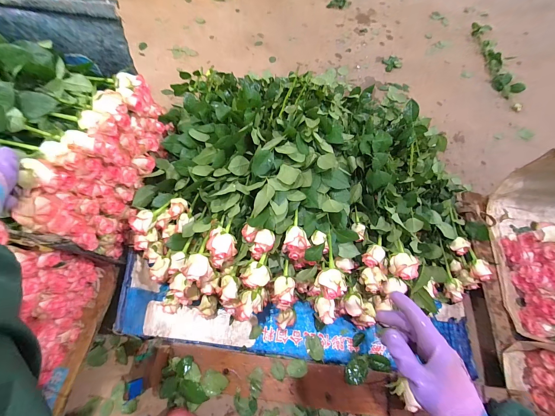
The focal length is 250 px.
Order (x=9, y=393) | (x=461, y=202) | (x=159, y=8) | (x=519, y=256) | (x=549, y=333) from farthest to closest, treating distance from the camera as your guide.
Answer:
(x=159, y=8), (x=461, y=202), (x=519, y=256), (x=549, y=333), (x=9, y=393)

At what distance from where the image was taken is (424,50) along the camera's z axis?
1150 millimetres

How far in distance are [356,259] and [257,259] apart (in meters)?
0.252

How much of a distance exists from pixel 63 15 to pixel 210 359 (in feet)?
2.649

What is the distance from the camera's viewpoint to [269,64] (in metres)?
1.069

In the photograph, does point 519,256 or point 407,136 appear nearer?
point 519,256

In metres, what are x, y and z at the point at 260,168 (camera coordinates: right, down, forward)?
(-0.039, -0.092, 0.569)

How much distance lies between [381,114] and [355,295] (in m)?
0.712

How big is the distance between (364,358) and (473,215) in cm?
49.9

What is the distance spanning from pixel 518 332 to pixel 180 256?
2.604 feet

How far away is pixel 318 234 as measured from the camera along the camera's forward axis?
529 mm

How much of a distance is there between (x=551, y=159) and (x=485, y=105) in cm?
60.4

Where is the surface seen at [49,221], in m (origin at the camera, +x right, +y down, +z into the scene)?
(-0.342, 0.020, 0.371)

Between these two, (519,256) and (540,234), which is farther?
(519,256)

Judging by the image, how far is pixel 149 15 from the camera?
1168 mm

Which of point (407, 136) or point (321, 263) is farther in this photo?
point (407, 136)

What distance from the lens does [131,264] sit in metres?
0.570

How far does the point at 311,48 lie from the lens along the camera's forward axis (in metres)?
1.138

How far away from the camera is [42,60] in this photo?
19.07 inches

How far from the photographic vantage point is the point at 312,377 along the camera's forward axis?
1.800 ft

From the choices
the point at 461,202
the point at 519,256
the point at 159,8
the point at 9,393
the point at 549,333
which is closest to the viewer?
the point at 9,393

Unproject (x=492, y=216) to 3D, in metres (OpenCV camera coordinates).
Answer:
(0.596, 0.024, 0.684)

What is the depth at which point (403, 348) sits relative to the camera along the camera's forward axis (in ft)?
0.988
